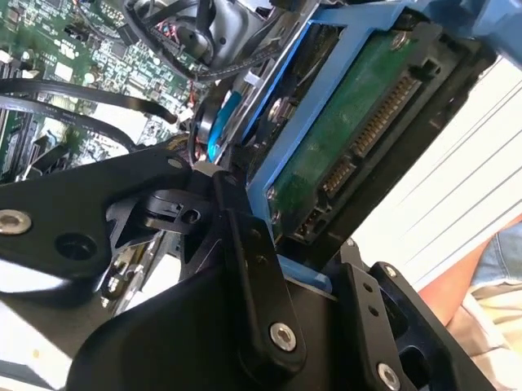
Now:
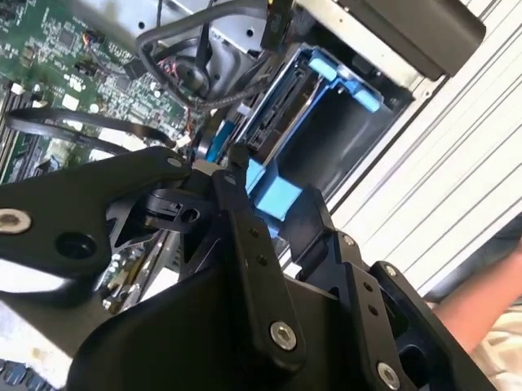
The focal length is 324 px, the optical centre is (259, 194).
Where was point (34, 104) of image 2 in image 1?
[24, 74]
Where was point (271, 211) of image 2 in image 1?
hidden
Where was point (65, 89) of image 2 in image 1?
[57, 56]
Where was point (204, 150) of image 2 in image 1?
[207, 126]
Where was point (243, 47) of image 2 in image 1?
[251, 5]
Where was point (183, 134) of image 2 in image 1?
[186, 106]
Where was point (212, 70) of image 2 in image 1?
[217, 33]
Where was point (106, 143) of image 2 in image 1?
[92, 122]
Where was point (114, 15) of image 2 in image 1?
out of view
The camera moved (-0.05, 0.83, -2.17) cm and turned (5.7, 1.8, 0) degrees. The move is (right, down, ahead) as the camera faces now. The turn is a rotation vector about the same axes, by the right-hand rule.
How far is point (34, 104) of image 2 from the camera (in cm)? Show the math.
In image 1: (24, 74)
Lens distortion: small
With the camera's turn undone = (24, 74) rotated by (-5.7, -1.8, 0) degrees = (16, 107)
Parallax in x = 16 - 34 = -18 px
Pixels from centre = 16 - 259 = -243 px
Depth = (focal length * move right - pixels from centre * move ahead) / parallax = (324 * (-0.05) - (-243) * (-2.17)) / (-18) = (-16.2 - 527.31) / (-18) = -543.51 / (-18) = 30.2 cm
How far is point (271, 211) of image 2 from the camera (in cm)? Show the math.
In image 1: hidden, so can't triangulate
Depth by eye: about 21.8 cm
